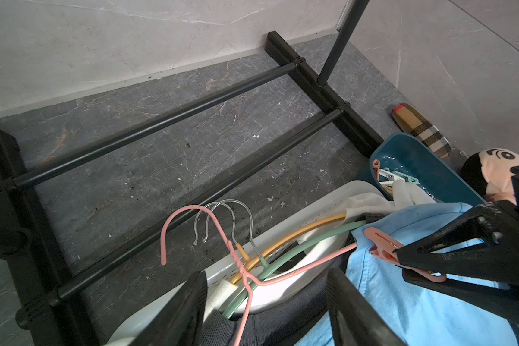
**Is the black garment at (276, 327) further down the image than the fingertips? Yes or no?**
Yes

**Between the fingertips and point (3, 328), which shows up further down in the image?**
Point (3, 328)

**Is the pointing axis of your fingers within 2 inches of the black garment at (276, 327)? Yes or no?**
No

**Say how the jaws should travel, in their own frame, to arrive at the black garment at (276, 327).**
Right by 0.4 inches; down by 4.9 inches; forward by 1.8 inches

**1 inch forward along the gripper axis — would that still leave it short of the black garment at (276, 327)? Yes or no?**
Yes

